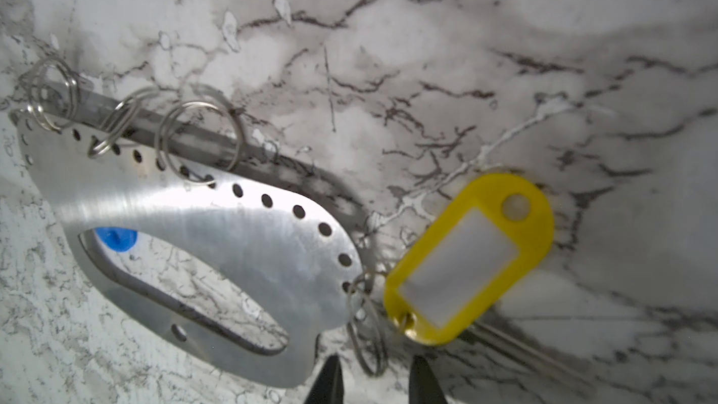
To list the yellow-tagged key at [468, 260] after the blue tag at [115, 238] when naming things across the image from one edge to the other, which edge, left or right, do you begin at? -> Left.
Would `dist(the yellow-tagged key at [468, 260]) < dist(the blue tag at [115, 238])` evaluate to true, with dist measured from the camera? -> Yes.
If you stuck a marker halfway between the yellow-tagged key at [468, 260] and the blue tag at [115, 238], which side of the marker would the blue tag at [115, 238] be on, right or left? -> Left.
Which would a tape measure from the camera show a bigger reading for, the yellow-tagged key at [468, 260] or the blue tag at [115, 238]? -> The blue tag.
